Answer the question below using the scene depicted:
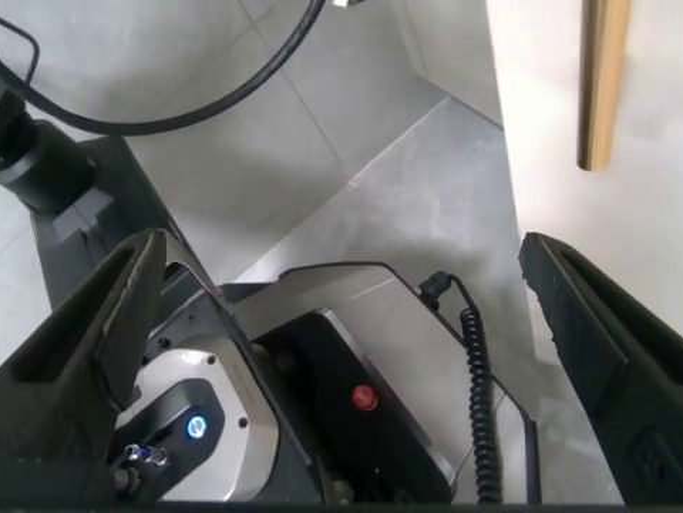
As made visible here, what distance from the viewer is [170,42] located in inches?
24.91

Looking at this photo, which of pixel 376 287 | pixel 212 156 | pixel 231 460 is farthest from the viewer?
pixel 212 156

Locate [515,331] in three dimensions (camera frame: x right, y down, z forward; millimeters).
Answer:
(262, 113, 722)

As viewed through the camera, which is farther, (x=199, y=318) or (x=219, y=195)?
(x=219, y=195)

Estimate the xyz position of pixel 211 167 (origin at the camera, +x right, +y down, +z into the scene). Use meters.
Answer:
(-0.227, -0.155, 0.796)

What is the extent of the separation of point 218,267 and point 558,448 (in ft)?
2.213

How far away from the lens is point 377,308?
1.816 ft

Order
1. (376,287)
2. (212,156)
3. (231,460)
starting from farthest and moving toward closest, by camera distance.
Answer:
1. (212,156)
2. (376,287)
3. (231,460)

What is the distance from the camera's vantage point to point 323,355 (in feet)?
1.845

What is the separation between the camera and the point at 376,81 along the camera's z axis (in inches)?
33.36

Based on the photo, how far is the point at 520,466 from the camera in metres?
0.427

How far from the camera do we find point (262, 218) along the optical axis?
3.044 ft

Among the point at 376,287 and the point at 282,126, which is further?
the point at 282,126

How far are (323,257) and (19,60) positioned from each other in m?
0.577

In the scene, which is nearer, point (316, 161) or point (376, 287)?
point (376, 287)

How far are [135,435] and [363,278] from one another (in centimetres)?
31.0

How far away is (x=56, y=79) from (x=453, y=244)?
654mm

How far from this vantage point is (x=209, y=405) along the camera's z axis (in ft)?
1.164

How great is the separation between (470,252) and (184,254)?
1.750 ft

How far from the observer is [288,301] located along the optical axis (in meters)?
0.614

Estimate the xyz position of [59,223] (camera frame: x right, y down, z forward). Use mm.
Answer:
(-291, -35, 460)

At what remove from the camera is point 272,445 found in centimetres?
33.9

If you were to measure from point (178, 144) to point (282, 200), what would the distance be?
243 millimetres
